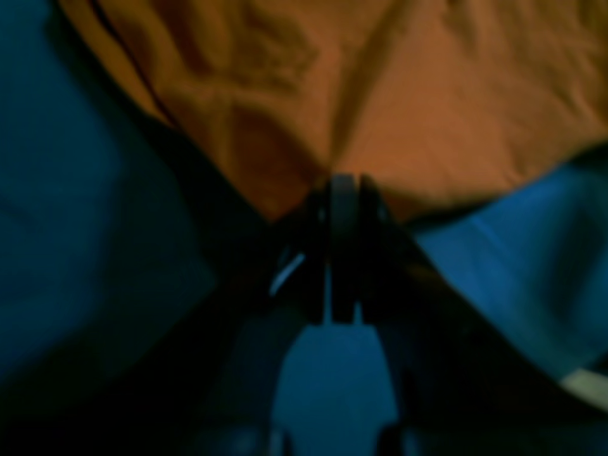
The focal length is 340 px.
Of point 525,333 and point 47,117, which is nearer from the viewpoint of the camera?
point 47,117

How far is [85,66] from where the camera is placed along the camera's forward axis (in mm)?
165

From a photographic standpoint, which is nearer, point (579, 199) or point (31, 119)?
point (31, 119)

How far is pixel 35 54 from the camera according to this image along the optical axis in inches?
6.32

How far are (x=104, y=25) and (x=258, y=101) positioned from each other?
0.075 m

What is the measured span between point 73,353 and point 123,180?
0.078 metres

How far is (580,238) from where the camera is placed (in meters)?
0.231

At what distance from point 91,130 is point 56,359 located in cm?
10.0

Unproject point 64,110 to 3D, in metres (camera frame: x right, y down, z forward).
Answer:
(-0.103, -0.051, 0.162)

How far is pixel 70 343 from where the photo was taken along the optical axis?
0.519 ft

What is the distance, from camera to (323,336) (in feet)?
0.602

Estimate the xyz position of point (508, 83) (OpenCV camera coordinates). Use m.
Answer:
(0.137, -0.097, 0.216)

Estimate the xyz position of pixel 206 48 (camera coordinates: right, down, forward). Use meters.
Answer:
(-0.046, -0.087, 0.174)

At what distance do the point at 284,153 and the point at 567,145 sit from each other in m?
0.201

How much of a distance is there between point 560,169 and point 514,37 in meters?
0.097

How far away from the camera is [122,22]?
0.165 m

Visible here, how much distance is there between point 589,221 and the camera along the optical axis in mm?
235

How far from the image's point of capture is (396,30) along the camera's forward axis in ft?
0.634

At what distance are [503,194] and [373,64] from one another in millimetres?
116

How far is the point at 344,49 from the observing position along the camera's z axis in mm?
191
